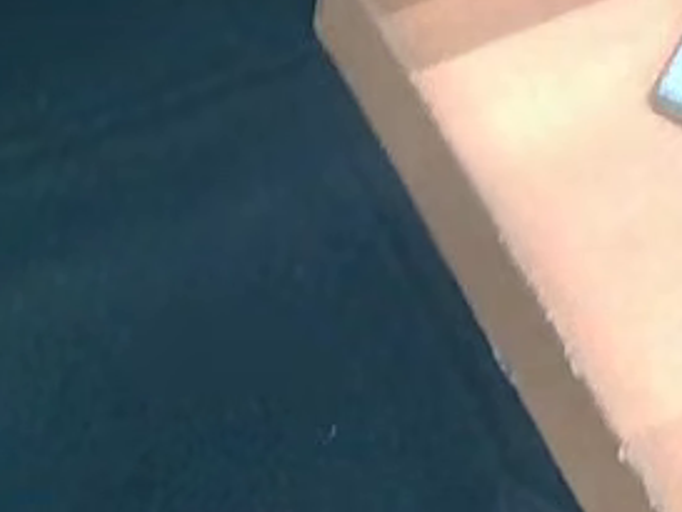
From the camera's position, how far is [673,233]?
29.2cm

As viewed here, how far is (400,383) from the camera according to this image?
0.858ft

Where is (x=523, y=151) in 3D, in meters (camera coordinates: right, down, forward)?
(0.053, -0.030, 0.295)

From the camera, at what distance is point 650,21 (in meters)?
0.32

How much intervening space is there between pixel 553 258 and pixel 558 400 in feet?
0.17

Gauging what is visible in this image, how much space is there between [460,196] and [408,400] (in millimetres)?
55

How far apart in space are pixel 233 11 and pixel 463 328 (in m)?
0.12

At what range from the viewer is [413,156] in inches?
10.62

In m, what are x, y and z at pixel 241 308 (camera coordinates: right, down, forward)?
(-0.027, 0.014, 0.263)

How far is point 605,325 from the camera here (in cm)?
27.7

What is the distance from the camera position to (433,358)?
0.27 metres

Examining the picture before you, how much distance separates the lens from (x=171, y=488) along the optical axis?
241 mm

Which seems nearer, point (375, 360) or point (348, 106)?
point (375, 360)

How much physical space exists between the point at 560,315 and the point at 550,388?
0.119 feet

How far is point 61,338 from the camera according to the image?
0.827 feet

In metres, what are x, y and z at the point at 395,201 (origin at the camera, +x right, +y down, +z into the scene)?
(0.015, -0.015, 0.282)

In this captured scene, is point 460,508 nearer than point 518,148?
Yes

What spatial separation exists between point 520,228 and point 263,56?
9.0cm

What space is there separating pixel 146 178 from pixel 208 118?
0.085ft

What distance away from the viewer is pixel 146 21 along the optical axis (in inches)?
11.55

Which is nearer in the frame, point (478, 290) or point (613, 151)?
point (478, 290)
